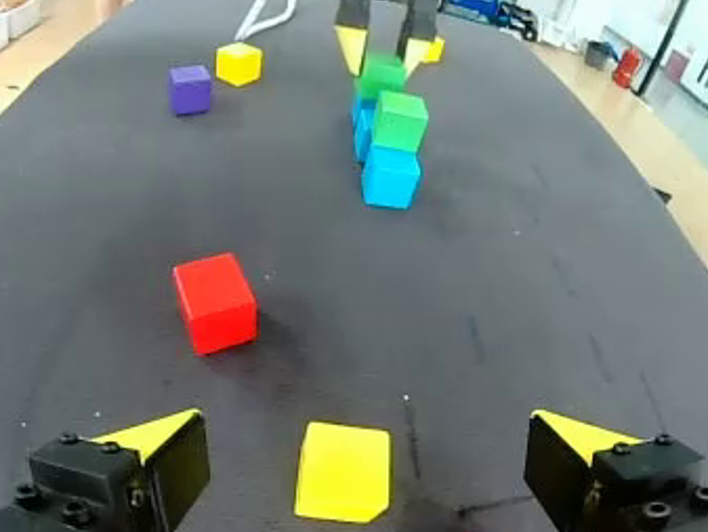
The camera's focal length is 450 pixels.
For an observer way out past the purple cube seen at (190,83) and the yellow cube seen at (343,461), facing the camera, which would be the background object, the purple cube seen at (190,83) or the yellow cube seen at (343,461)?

The yellow cube.

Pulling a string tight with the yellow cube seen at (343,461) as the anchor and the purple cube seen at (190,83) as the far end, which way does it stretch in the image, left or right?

Left.

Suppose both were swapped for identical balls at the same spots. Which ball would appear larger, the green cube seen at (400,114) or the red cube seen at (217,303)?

The red cube.

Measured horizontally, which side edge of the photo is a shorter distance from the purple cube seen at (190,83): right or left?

Left.

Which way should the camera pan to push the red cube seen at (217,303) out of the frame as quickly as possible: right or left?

Right.

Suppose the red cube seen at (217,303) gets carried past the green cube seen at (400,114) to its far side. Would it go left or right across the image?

Right.

